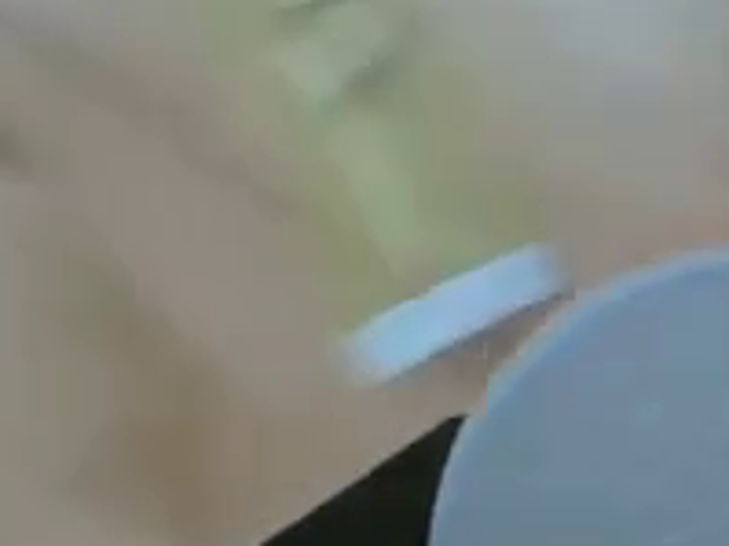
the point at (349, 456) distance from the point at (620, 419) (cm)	10.1
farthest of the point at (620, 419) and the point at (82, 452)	point at (82, 452)
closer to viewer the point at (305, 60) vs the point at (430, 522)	point at (430, 522)
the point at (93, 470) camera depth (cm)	18.1
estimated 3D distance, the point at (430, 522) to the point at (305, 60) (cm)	9.9
